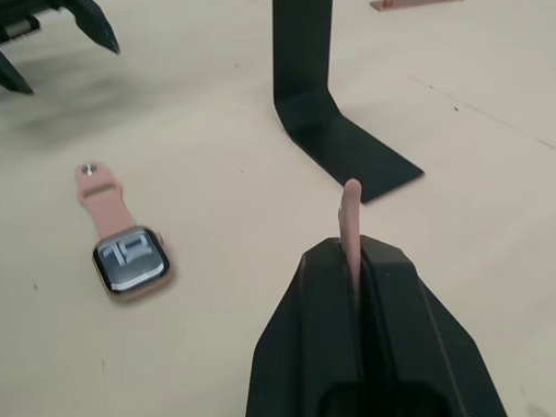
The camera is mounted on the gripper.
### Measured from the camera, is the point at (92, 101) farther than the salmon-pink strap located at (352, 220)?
Yes

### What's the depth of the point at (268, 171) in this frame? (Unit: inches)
11.8 in

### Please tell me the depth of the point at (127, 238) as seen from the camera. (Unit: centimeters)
24.0 cm

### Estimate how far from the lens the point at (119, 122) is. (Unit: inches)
13.6 in

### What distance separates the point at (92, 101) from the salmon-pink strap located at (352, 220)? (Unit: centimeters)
34.3 cm

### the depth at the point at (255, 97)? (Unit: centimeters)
37.1 cm

